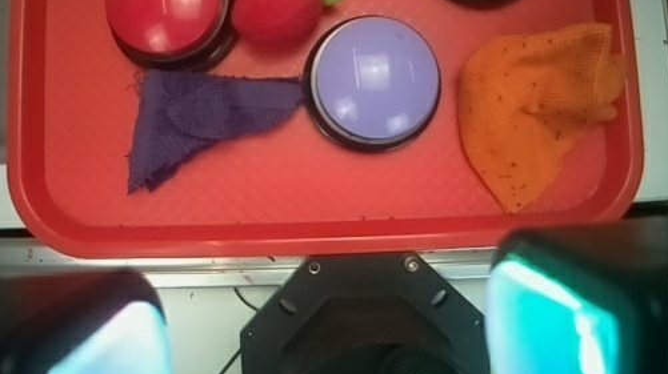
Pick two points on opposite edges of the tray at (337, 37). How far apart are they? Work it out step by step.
True span ≈ 42.4 cm
Edge pixels: (11, 37), (632, 37)
Apparent span = 632 - 11 = 621 px
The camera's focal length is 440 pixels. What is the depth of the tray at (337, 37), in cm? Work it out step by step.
Depth = focal length · true span / apparent span = 440 · 42.4 / 621 = 30.0 cm
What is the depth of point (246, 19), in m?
0.260
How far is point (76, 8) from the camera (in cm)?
29.6
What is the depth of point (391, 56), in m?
0.260
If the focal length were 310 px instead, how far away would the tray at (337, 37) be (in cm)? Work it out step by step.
Depth = focal length · true span / apparent span = 310 · 42.4 / 621 = 21.2 cm
